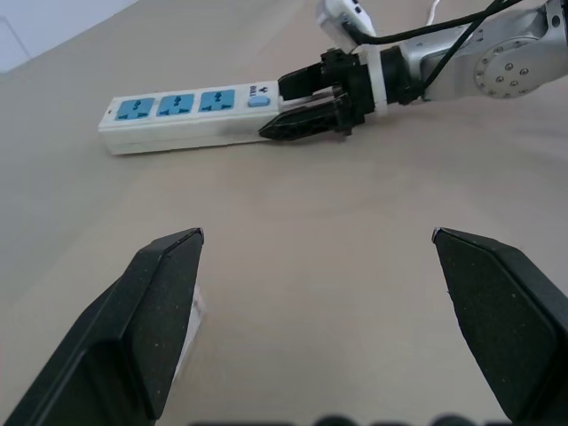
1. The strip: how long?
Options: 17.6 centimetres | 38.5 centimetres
17.6 centimetres
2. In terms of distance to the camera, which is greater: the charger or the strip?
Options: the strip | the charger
the strip
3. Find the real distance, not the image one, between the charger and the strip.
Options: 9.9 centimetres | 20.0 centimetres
20.0 centimetres
